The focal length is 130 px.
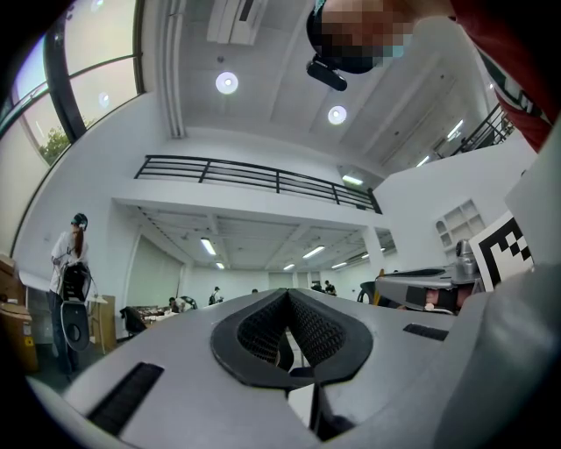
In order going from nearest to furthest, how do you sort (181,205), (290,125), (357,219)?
(181,205) → (357,219) → (290,125)

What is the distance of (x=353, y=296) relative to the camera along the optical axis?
6.064m

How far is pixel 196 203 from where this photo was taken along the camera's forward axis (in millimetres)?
1758

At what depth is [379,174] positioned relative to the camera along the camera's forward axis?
176.78 inches

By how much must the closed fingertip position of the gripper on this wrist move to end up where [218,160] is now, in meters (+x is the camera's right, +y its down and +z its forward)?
(-1.363, -1.354, 2.306)

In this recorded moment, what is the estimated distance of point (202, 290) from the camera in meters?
4.885

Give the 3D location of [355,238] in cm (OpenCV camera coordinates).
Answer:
(206.5, 44.5, 354.8)

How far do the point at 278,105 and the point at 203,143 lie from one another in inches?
100.55

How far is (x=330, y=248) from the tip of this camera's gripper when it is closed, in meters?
4.875

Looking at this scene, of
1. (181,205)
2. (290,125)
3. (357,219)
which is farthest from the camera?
(290,125)

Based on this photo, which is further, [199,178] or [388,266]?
[388,266]

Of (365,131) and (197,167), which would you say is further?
(365,131)

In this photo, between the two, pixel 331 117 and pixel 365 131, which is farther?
pixel 365 131

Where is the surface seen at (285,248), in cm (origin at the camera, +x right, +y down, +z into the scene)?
(3.4, 77.6, 404.2)

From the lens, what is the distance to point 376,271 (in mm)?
2327

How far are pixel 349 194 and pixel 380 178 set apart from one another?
2825 mm

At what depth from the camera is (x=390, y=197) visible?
9.710 feet

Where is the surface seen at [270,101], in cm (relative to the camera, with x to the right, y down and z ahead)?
(-40.5, -359.0, 303.2)

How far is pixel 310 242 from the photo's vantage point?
13.012ft

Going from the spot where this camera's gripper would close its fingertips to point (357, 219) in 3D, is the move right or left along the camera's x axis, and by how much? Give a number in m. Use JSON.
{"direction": "right", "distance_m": 1.581}

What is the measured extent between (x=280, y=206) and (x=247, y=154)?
1809mm

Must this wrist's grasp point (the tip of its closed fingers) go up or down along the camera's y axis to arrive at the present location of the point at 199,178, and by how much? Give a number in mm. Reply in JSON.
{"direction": "up", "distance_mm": 908}

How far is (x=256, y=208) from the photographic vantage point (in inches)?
80.29

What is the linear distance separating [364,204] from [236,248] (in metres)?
4.191

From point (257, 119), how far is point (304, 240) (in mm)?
4071

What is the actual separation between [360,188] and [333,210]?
4.625m

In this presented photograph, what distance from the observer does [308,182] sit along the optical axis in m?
2.899
